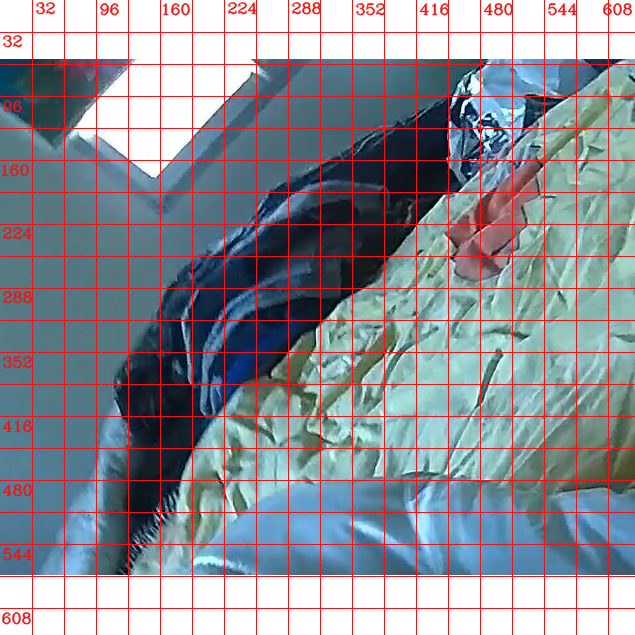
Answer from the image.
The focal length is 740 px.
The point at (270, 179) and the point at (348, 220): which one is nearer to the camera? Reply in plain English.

Going with the point at (348, 220).

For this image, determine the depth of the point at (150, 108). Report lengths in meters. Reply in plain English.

2.19 meters or so.

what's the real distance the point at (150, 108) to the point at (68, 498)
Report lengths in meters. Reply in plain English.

Looks like 1.20 meters.

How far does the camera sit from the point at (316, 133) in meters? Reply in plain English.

Estimated at 2.24 meters.

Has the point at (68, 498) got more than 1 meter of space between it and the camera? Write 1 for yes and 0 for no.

1

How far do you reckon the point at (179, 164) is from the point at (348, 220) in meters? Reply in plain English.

Estimated: 1.53 meters.

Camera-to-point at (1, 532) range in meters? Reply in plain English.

It's roughly 1.99 meters from the lens.

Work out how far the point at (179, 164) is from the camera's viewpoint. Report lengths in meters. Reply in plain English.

Its depth is about 2.17 meters.

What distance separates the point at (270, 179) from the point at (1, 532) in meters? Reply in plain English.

Estimated: 1.33 meters.

